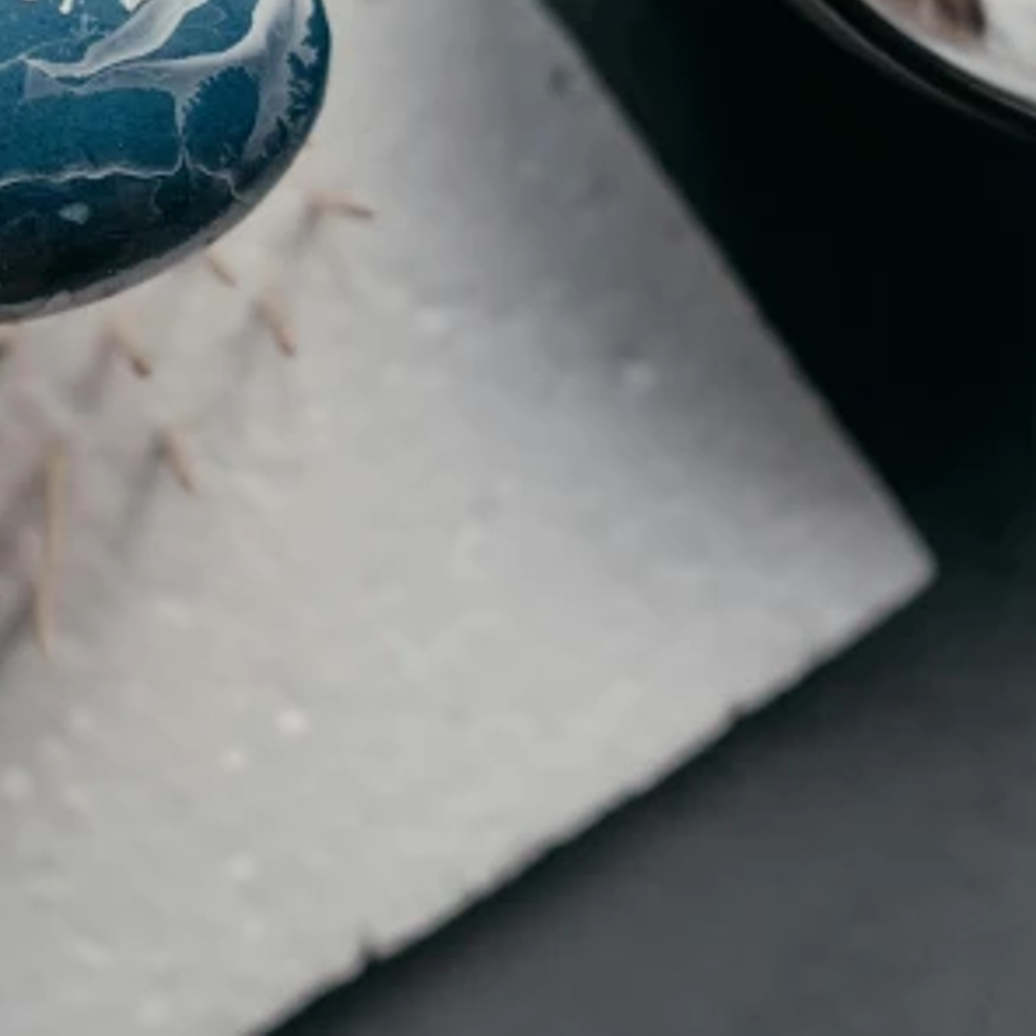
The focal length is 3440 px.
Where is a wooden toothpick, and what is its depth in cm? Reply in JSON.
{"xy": [50, 547], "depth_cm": 30.8}
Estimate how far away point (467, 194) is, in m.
0.32
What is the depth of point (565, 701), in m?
0.33
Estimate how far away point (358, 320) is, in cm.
32.2
